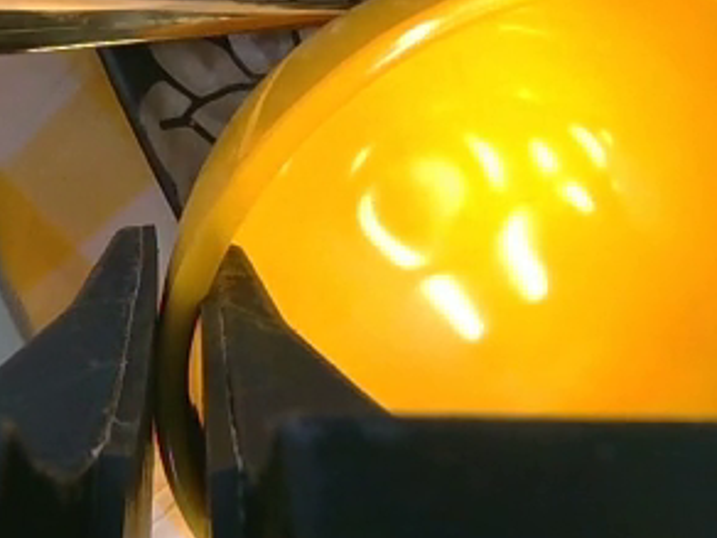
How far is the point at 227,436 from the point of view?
0.078m

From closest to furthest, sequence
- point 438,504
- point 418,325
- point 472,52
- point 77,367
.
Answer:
point 438,504, point 77,367, point 472,52, point 418,325

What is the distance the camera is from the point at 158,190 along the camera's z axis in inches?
8.26

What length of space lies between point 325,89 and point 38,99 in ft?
0.375

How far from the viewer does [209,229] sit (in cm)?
11.1

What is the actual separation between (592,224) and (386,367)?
0.042m

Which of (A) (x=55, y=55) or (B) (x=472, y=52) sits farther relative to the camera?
(A) (x=55, y=55)

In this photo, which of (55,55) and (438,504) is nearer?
(438,504)

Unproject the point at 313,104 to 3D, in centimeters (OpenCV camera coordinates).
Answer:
(-0.5, -1.9, 10.9)

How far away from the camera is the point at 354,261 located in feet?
0.533

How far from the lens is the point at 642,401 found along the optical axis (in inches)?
6.91

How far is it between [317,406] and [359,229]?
7.9 centimetres

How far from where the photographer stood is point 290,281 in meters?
0.156

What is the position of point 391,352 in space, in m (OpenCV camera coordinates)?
(0.005, 0.014, 0.169)

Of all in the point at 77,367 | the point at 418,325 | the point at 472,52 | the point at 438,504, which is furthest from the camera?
the point at 418,325

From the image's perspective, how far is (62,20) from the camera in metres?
0.177

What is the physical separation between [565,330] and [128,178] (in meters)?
0.096

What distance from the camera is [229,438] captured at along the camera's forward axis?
7.6cm

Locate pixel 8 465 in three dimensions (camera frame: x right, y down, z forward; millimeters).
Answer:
(-15, 8, 41)

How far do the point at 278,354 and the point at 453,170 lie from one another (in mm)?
73

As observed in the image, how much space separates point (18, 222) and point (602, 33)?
13.0cm

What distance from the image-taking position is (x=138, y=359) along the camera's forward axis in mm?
97
